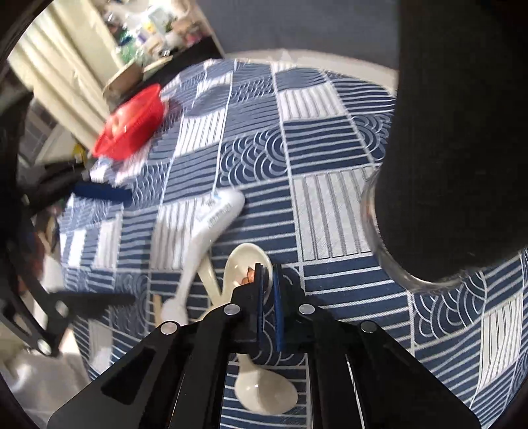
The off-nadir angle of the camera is 31°.
